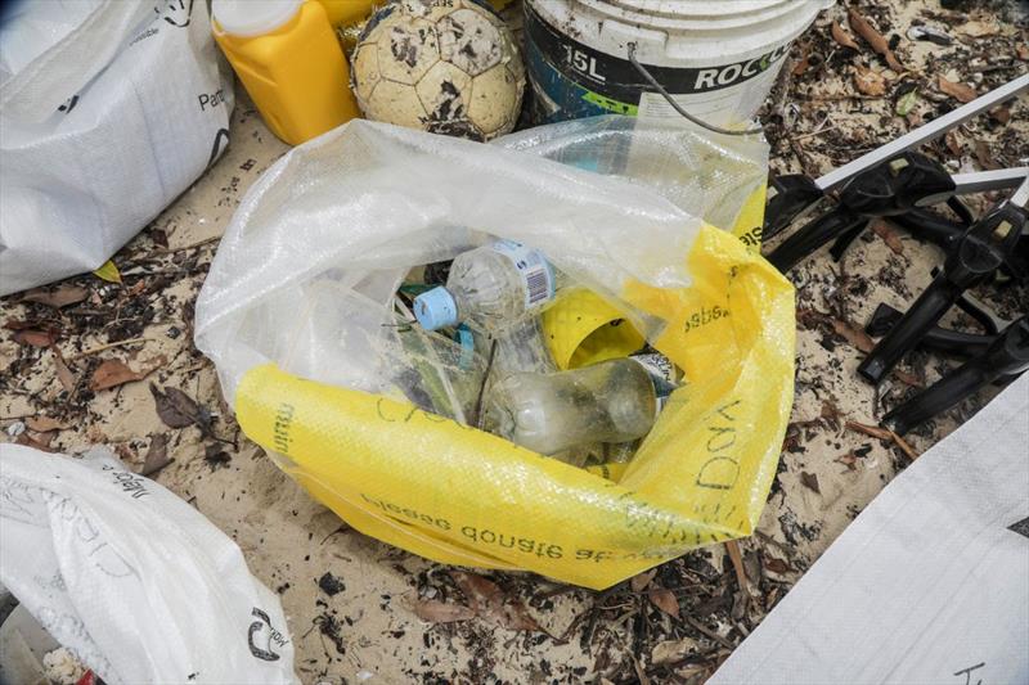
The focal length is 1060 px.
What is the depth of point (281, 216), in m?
0.98
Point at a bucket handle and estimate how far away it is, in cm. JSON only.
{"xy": [678, 106], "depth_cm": 101.5}
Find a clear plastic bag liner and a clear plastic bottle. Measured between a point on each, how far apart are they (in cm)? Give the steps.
Clear plastic bag liner: pixel (412, 379), depth ≈ 101.0 cm
Clear plastic bottle: pixel (574, 406), depth ≈ 105.1 cm
Offset across the image ≈ 15.9 cm
Depth offset = 105.1 − 101.0 = 4.1 cm
Straight-line distance = √(offset across the image² + depth offset²) = √(15.9² + 4.1²) = 16.4 cm
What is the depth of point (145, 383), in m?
1.17
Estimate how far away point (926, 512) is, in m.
1.07
